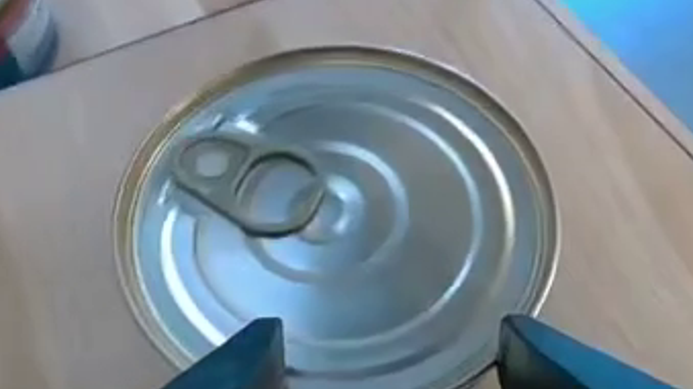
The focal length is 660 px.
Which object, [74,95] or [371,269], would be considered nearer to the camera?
[371,269]

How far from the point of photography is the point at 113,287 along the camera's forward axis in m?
0.17

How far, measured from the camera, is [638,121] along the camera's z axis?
0.646 feet

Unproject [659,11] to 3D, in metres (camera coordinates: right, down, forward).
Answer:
(0.701, -0.408, 1.507)

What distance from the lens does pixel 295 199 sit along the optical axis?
0.13 metres

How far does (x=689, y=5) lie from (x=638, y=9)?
0.385 feet

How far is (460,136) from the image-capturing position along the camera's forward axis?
0.451 ft

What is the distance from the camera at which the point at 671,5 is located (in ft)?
4.98

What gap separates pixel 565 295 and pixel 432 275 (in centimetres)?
6.0

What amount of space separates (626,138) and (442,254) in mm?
97

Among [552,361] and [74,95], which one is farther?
[74,95]

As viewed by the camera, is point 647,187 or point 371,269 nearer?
point 371,269

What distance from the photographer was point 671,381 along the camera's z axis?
15.4 centimetres

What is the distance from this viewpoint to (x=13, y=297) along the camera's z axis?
6.67 inches

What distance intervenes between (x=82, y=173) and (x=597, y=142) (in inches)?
5.87

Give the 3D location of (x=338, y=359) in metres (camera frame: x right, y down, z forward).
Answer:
(-0.001, 0.029, 0.115)

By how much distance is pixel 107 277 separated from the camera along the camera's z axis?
0.17m

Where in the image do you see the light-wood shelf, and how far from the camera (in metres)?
[655,250], 0.173 metres
